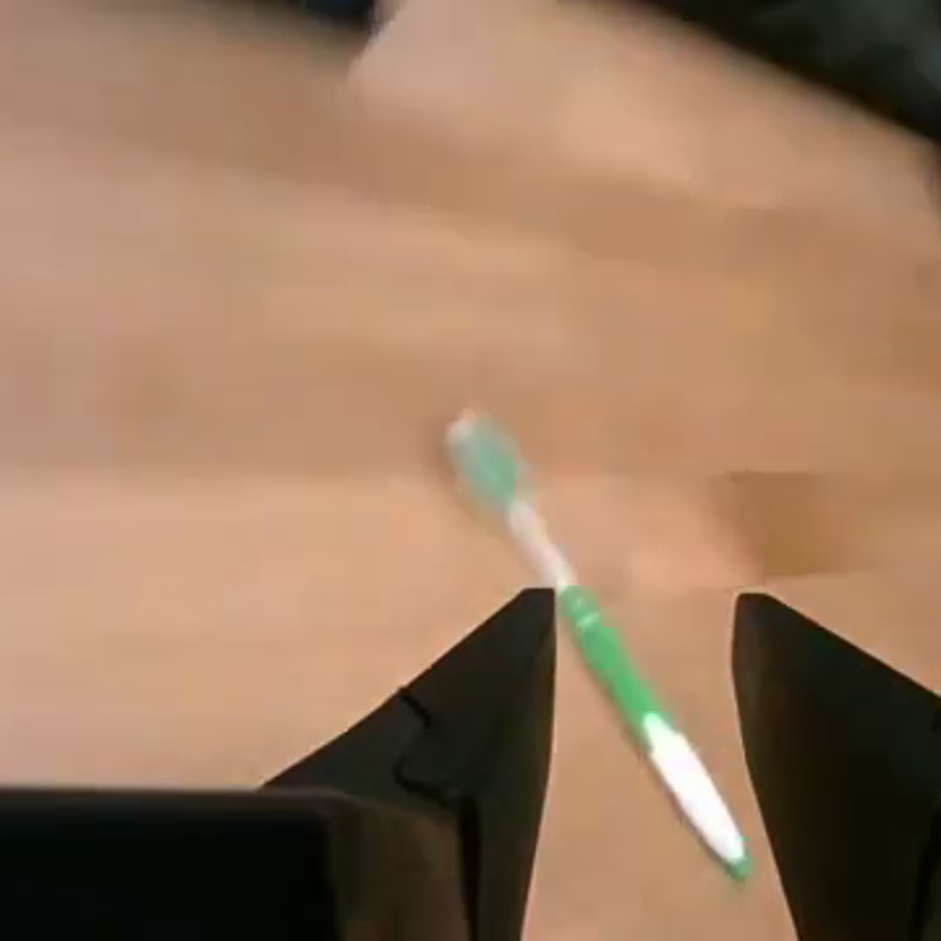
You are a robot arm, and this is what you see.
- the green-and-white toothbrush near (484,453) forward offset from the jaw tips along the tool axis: 17.6 centimetres.
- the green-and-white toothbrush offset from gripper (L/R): Left: 3.8 centimetres.
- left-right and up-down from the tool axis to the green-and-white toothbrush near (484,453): Left: 3.8 centimetres; down: 3.5 centimetres.
